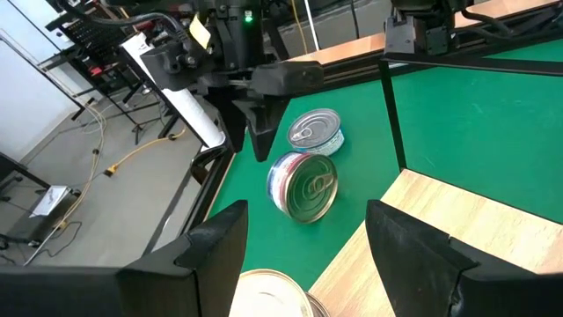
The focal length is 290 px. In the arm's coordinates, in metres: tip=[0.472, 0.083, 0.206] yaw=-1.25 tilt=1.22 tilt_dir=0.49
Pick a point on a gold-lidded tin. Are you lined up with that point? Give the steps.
Gold-lidded tin: at (270, 296)
Where the gripper would land if lowered vertically: below the image
Gap right in the image ≈ -0.061 m
Gap up in the image ≈ 0.010 m
Image right, in the arm's axes = (cos(yaw), sin(yaw)) = (cos(-1.25), sin(-1.25)) = (0.315, -0.949)
Image up, in the arm's axes = (-sin(yaw), cos(yaw)) = (0.949, 0.315)
Move = gap right · image right + gap up · image up = -0.061 · (0.315, -0.949) + 0.010 · (0.949, 0.315) = (-0.010, 0.061) m
Target = tip + move = (0.472, 0.083) + (-0.010, 0.061) = (0.462, 0.144) m
Distance to move = √((-0.010)² + 0.061²) = 0.062 m
Lined up (within 0.02 m)? 0.062 ≥ 0.02, so no
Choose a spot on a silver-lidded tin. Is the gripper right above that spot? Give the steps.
Silver-lidded tin: at (315, 136)
Where the gripper would land if lowered vertically: below the image
Gap right in the image ≈ -0.038 m
Gap up in the image ≈ 0.264 m
Image right, in the arm's axes = (cos(yaw), sin(yaw)) = (cos(-1.25), sin(-1.25)) = (0.315, -0.949)
Image up, in the arm's axes = (-sin(yaw), cos(yaw)) = (0.949, 0.315)
Move = gap right · image right + gap up · image up = -0.038 · (0.315, -0.949) + 0.264 · (0.949, 0.315) = (0.239, 0.119) m
Target = tip + move = (0.472, 0.083) + (0.239, 0.119) = (0.711, 0.202) m
Distance to move = √(0.239² + 0.119²) = 0.267 m
Lined up (within 0.02 m)? 0.267 ≥ 0.02, so no
